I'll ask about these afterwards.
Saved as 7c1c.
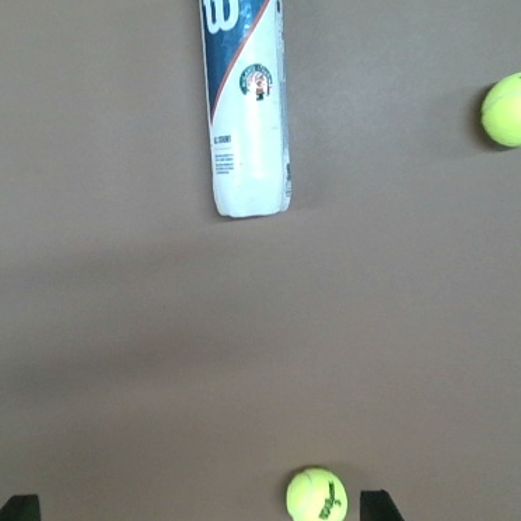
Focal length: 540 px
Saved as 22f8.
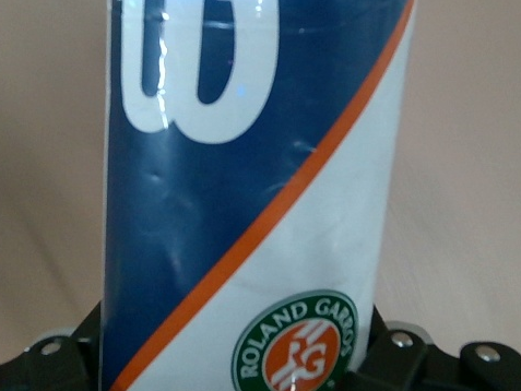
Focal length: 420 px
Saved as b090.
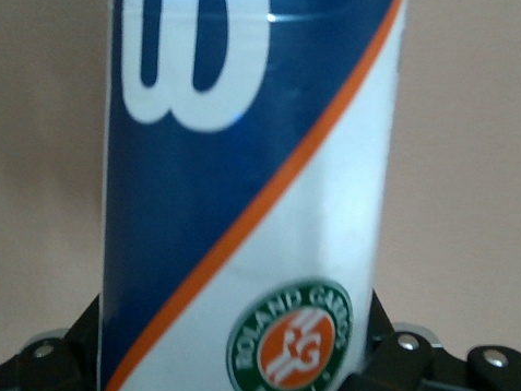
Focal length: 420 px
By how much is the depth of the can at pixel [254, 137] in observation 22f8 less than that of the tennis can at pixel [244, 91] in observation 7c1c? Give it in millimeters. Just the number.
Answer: 385
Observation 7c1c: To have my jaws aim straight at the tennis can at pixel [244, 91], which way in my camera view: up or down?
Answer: up
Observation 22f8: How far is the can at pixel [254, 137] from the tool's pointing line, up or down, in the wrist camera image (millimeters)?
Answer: 68 up
